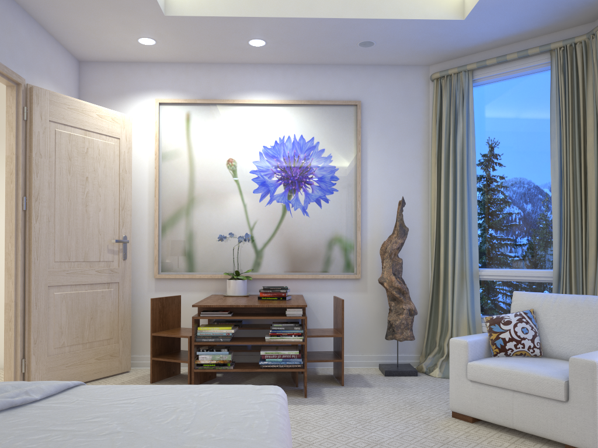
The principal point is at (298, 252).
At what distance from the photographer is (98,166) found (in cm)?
379

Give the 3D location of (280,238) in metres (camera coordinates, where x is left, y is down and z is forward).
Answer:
(0.16, -0.11, 4.24)

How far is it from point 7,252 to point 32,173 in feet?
1.74

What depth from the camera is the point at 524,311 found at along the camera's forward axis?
298cm

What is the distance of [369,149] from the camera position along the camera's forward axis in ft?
14.0

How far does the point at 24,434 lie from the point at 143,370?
311 cm

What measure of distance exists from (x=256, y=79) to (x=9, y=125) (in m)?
1.88

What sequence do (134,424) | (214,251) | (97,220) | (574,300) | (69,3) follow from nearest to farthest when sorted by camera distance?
(134,424) → (574,300) → (69,3) → (97,220) → (214,251)

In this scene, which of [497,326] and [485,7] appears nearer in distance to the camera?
[497,326]

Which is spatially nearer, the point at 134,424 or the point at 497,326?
the point at 134,424

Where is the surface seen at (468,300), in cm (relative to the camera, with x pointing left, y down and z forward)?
(-130, 38, 396)

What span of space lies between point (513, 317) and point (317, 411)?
1254mm

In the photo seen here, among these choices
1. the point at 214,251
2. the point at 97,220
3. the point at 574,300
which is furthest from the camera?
the point at 214,251

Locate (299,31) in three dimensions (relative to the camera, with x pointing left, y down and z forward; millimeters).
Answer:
(-2, -1554, 3639)

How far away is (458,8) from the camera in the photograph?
11.3 ft

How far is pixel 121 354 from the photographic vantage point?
398cm

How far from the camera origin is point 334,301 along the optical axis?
12.9 ft

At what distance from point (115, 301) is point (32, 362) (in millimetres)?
760

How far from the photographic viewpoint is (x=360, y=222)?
424 cm

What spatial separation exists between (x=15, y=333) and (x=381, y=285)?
268cm

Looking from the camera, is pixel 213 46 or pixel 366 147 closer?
pixel 213 46

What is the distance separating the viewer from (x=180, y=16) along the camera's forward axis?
342 centimetres

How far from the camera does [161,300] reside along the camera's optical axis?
3.80m
